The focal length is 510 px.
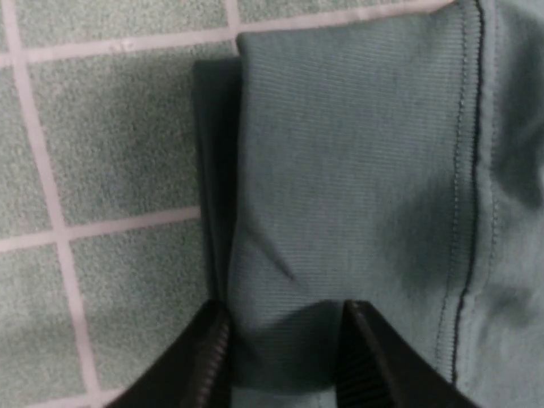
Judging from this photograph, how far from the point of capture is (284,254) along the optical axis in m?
0.111

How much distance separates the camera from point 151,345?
11.8 centimetres

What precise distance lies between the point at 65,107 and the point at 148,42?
0.91 inches

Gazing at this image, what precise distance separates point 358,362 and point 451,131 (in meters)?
0.059

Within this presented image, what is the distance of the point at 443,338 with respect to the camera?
0.417 feet

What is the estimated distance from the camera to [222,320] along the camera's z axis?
0.103 metres

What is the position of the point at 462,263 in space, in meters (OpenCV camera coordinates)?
(0.046, 0.014, 0.125)

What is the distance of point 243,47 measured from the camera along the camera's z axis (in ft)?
0.343

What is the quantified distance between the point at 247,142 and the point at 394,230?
0.042 meters

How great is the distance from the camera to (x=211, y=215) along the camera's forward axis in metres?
0.115

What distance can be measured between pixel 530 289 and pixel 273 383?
67 mm

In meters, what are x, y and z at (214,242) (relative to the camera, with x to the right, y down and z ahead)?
(-0.013, 0.009, 0.116)

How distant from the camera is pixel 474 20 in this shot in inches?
4.64

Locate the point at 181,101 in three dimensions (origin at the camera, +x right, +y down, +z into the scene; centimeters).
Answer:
(-2.0, -2.3, 11.6)

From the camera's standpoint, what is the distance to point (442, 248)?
0.407 feet

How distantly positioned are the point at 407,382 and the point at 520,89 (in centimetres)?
7.8

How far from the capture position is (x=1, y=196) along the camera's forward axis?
11.3cm

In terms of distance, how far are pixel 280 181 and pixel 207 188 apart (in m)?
0.017
